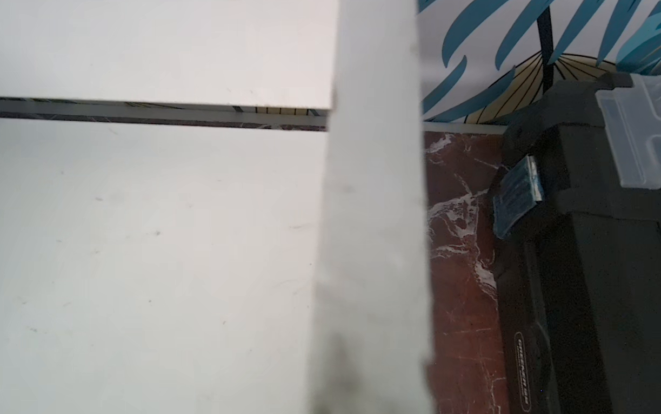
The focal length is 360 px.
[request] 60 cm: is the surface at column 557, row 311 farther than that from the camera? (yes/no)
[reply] no
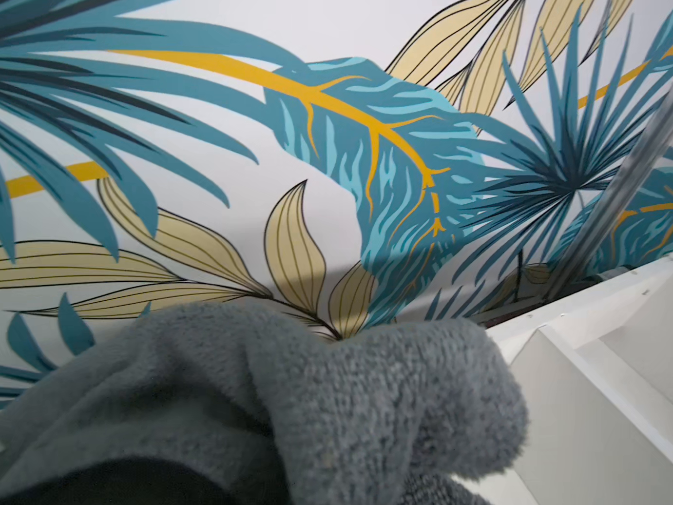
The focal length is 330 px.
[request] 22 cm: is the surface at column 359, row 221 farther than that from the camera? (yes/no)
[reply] yes
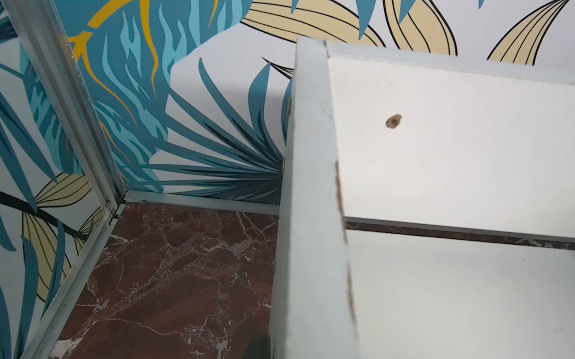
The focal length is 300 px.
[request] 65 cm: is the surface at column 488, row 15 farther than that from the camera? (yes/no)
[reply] no
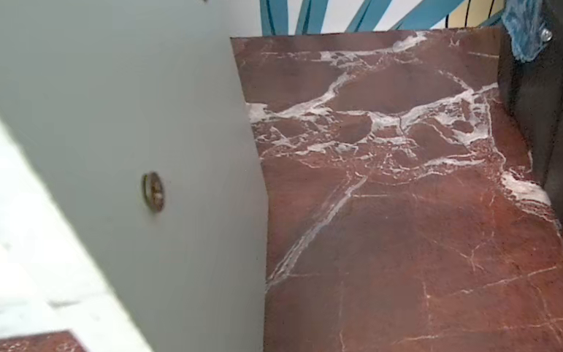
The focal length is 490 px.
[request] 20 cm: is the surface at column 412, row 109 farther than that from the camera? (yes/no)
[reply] yes
